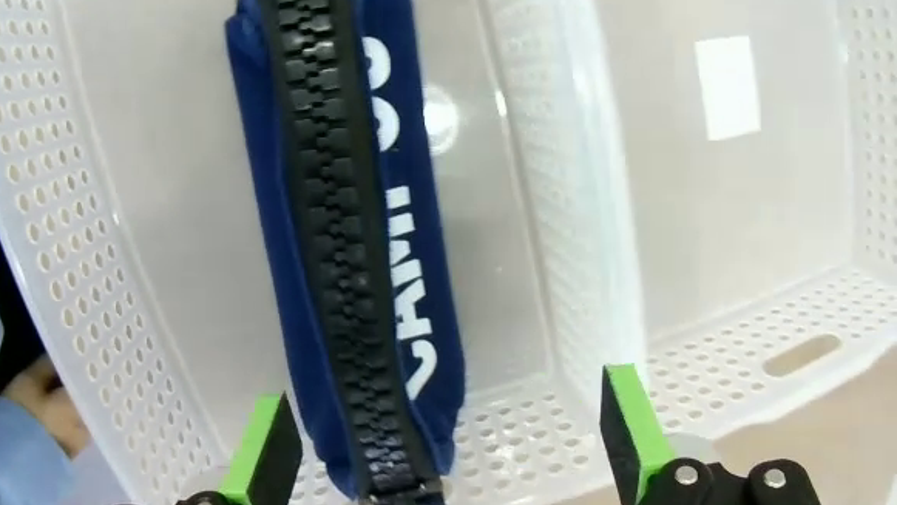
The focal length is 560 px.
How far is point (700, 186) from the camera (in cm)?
25.7
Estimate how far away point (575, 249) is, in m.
0.213
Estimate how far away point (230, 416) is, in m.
0.270
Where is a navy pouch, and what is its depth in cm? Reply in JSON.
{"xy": [321, 34], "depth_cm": 14.5}
